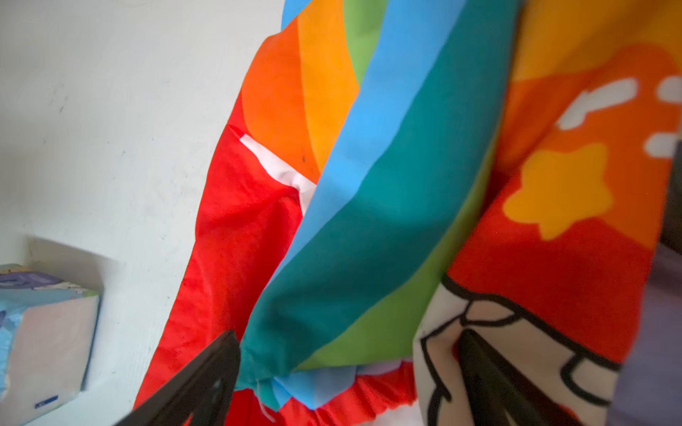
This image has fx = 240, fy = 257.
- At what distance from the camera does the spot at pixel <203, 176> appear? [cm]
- Close to 22.6 cm.
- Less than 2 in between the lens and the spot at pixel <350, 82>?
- No.
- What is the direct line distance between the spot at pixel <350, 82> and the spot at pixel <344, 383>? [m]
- I'd say 0.128 m.
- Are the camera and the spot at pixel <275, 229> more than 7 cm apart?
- Yes.
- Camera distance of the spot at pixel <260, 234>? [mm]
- About 150 mm from the camera.
